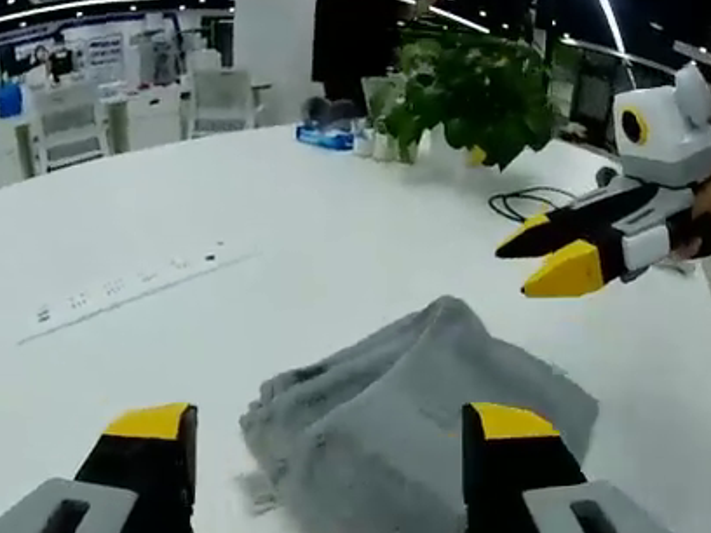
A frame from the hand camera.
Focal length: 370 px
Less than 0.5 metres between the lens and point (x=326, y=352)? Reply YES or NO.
YES
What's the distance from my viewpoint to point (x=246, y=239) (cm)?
44.3 centimetres
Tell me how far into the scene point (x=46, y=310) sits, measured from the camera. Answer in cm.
27.6 centimetres
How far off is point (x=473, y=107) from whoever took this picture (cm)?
59.0 centimetres
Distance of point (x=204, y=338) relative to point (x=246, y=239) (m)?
0.179 metres
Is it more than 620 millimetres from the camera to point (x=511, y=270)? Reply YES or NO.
NO
